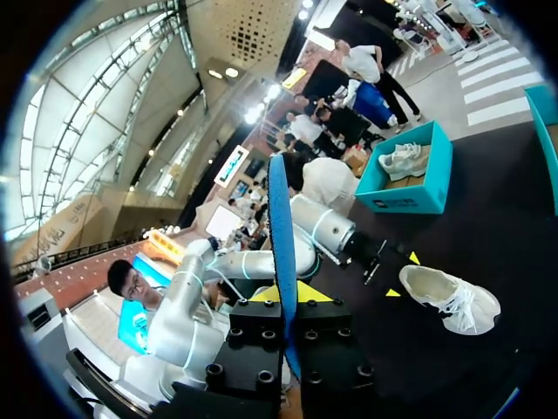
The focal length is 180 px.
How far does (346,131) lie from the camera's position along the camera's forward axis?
2.660 metres

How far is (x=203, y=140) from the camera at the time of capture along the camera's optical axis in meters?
5.907

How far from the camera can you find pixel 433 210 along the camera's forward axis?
0.448 metres

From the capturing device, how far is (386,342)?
0.370 meters

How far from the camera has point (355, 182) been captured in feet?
4.152

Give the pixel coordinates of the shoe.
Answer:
(449, 297)

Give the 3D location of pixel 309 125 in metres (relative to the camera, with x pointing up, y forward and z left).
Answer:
(1.968, 3.699, -0.409)

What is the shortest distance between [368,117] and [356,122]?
428 millimetres

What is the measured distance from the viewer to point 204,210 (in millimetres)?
6517

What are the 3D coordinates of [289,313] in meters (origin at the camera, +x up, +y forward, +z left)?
(-0.048, 0.080, 0.001)

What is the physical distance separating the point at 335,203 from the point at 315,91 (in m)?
4.972

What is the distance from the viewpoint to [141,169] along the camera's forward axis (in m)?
4.248

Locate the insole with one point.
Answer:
[281,245]

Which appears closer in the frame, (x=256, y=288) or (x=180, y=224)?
(x=256, y=288)

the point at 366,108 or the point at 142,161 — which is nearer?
the point at 366,108

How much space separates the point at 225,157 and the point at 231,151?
0.333 m

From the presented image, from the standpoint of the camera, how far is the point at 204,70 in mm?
4481

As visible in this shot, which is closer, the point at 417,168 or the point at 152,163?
the point at 417,168

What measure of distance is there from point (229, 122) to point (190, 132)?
5.028 ft
